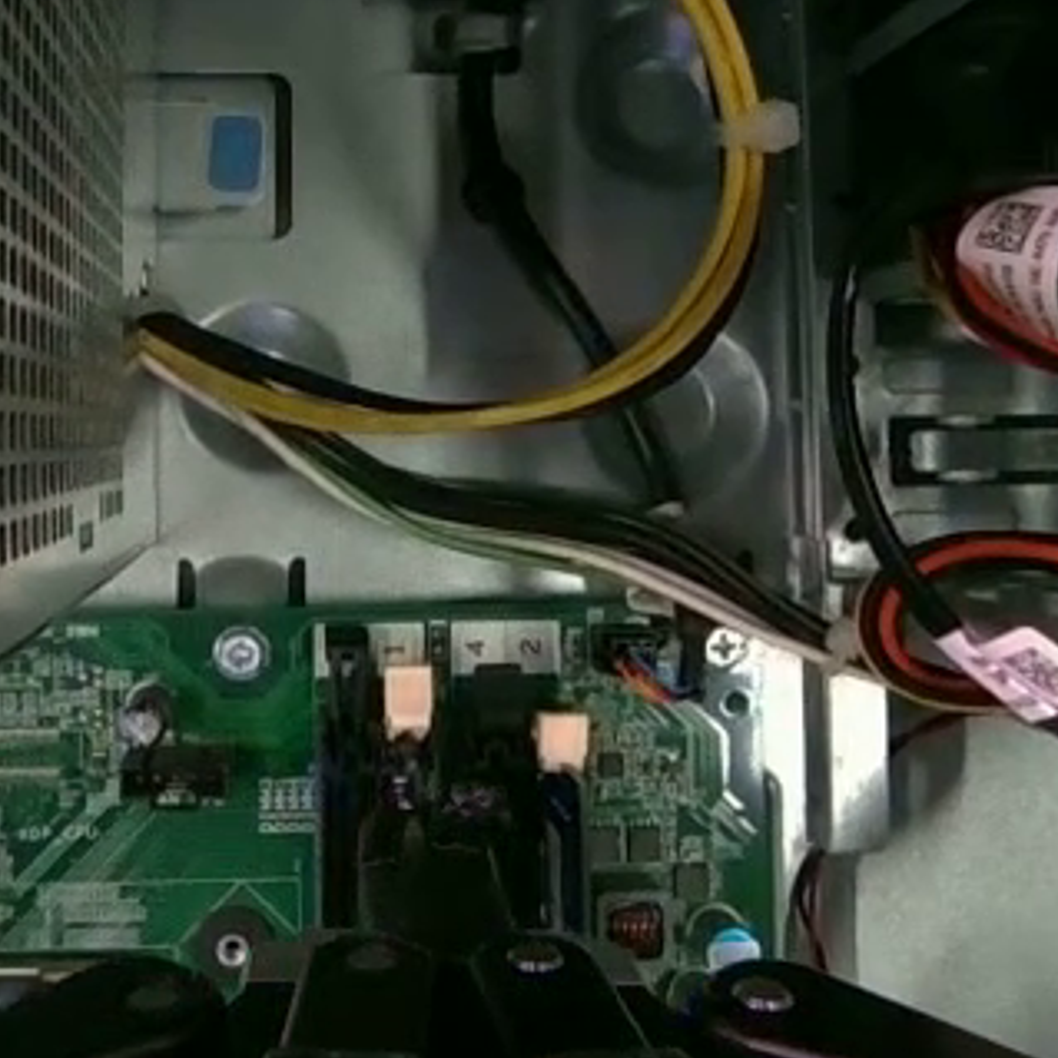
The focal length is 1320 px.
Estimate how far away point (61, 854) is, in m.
0.193
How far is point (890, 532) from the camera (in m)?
0.142
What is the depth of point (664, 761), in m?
0.198
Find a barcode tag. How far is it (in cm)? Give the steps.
Location: (1009, 247)
Edges: (1013, 317), (1019, 191)
Size in pixels = √((1019 − 1013)² + (317 − 191)²) = 126 px
True size ≈ 1.4 cm
Distance = focal length × true size ÷ size in pixels = 1320 × 1.4 ÷ 126 = 14.7 cm
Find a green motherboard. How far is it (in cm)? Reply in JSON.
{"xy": [8, 847], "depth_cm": 19.3}
